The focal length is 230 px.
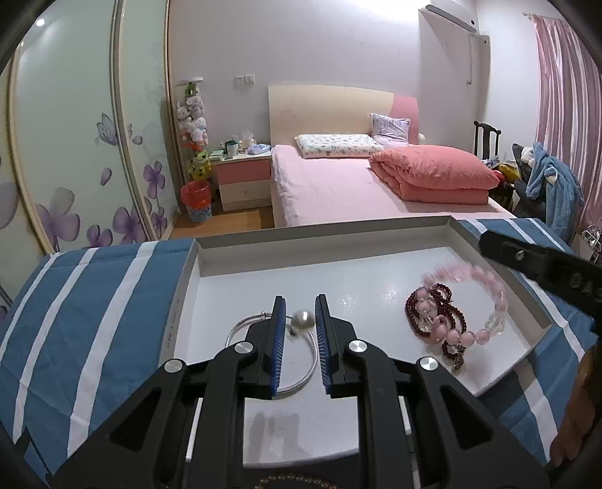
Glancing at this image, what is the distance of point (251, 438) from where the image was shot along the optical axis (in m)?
0.103

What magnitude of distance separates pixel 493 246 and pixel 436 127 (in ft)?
8.776

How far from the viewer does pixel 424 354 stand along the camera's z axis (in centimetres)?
14.9

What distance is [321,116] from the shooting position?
179.0 cm

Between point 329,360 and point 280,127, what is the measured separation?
6.635 ft

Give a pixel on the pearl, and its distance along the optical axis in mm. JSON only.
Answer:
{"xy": [303, 321], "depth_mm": 117}

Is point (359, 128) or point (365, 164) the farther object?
point (359, 128)

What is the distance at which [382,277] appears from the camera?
0.224m

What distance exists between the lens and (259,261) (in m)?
0.239

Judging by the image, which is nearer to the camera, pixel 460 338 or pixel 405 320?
pixel 460 338

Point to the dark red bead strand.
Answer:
[461,318]

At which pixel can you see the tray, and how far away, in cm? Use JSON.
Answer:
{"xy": [339, 271], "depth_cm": 23.3}

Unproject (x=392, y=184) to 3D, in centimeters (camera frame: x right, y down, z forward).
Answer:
(50.5, -32.9, 118.0)

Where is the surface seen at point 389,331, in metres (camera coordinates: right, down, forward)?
(0.073, 0.071, 0.171)

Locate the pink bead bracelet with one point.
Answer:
(467, 301)

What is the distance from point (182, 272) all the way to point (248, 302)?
65 millimetres

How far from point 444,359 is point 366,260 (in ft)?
0.438

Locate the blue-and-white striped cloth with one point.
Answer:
[87,309]

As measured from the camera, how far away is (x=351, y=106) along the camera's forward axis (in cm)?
176.8

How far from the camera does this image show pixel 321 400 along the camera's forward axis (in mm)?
128

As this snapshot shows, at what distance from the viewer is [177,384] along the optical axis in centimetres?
5.7

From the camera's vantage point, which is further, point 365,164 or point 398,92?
point 398,92
